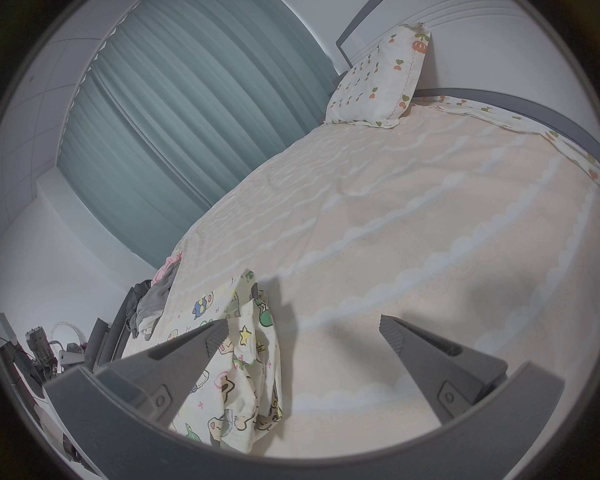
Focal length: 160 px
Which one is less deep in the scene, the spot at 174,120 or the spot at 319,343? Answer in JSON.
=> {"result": "spot at 319,343"}
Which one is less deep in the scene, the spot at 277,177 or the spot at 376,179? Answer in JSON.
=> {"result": "spot at 376,179"}
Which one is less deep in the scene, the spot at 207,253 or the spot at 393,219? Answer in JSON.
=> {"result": "spot at 393,219"}
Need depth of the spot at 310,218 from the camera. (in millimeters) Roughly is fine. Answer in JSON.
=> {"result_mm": 265}
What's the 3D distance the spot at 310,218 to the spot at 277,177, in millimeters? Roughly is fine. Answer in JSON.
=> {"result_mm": 406}
